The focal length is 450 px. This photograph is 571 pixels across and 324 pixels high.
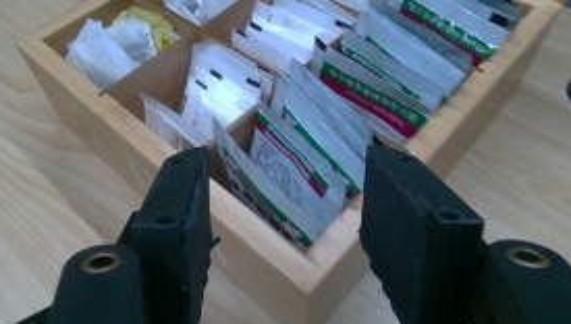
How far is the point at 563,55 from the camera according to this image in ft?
1.160

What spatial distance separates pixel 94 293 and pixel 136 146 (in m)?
0.160

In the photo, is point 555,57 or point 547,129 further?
point 555,57

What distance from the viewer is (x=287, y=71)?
0.729 feet

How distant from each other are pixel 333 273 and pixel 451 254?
4.43 inches

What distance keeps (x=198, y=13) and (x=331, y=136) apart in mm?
164

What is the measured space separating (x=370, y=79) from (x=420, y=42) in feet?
0.123

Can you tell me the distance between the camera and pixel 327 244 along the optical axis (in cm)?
18.2

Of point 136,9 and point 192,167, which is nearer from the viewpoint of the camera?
point 192,167

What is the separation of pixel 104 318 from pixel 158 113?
20.2cm

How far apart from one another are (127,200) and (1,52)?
0.202 metres

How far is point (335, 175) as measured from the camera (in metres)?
0.192

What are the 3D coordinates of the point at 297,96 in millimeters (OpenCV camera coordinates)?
(5, -31, 212)

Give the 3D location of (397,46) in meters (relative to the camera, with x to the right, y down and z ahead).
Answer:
(0.057, -0.059, 0.233)

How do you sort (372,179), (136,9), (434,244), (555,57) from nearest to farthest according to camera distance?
1. (434,244)
2. (372,179)
3. (136,9)
4. (555,57)

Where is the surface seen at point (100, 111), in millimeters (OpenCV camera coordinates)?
(-95, -26, 225)

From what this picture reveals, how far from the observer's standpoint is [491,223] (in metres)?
0.271

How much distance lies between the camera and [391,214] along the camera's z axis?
89 mm

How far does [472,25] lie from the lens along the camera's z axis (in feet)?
0.798

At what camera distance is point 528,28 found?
0.259m

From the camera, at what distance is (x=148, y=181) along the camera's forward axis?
0.239 m

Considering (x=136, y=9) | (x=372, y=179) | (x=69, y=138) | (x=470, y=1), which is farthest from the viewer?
(x=69, y=138)

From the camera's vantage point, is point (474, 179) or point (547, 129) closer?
point (474, 179)
